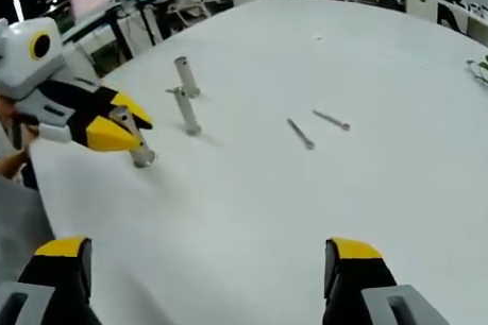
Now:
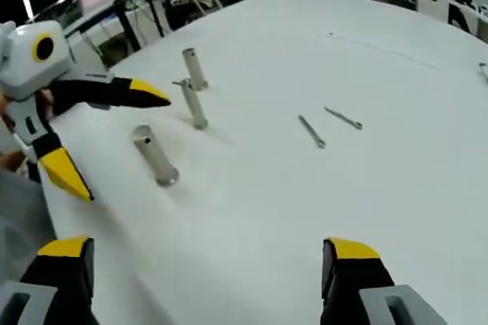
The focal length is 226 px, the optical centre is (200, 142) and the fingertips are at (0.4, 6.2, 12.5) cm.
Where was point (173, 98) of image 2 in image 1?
[165, 107]
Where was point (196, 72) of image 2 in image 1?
[188, 80]
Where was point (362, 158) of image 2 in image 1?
[351, 158]
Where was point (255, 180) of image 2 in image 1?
[247, 181]
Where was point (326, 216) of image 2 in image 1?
[318, 215]
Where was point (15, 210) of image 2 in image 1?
[12, 217]
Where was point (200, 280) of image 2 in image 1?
[196, 279]
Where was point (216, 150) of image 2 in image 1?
[209, 154]
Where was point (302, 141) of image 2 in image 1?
[292, 144]
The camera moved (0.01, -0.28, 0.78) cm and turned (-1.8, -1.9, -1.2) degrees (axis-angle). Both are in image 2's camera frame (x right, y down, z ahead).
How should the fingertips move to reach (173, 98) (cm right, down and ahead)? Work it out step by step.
In image 1: (165, 107)
Lens distortion: small
Corrected for the turn = (165, 107) rotated by (1.8, 1.9, 1.2) degrees = (173, 99)
Shift in y = 99 - 98 = 1 px, too small to triangulate
Estimated depth ≈ 34.2 cm
Right of the camera ≈ -4.2 cm
Down from the camera ≈ -6.9 cm
From the fingertips = (right, down, depth) - fingertips = (-4.2, -6.9, 34.2) - (0.4, 6.2, 12.5) = (-4.6, -13.1, 21.7) cm
Would the fingertips close on that exact spot? no
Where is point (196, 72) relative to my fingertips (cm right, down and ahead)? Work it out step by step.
In image 1: (188, 80)
Lens distortion: small
Corrected for the turn = (188, 80) rotated by (1.8, 1.9, 1.2) degrees = (197, 72)
Shift in x = 197 - 196 = 1 px, too small to triangulate
Estimated depth ≈ 31.9 cm
Right of the camera ≈ -0.7 cm
Down from the camera ≈ -10.3 cm
From the fingertips = (right, down, depth) - fingertips = (-0.7, -10.3, 31.9) - (0.4, 6.2, 12.5) = (-1.1, -16.5, 19.4) cm
Would the fingertips close on that exact spot? no
